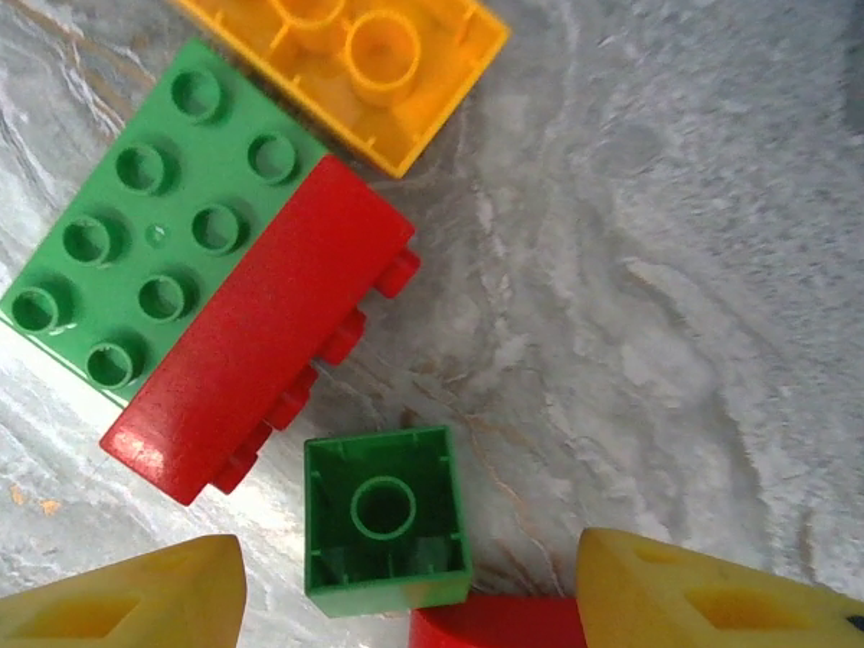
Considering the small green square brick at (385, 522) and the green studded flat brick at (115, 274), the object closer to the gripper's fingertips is the small green square brick.
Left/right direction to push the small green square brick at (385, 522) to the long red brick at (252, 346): left.
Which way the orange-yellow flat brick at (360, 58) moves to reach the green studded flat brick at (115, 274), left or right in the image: left.
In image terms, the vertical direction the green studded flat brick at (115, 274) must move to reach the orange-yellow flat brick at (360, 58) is up.
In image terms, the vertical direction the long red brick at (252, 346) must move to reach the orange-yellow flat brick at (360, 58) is up.
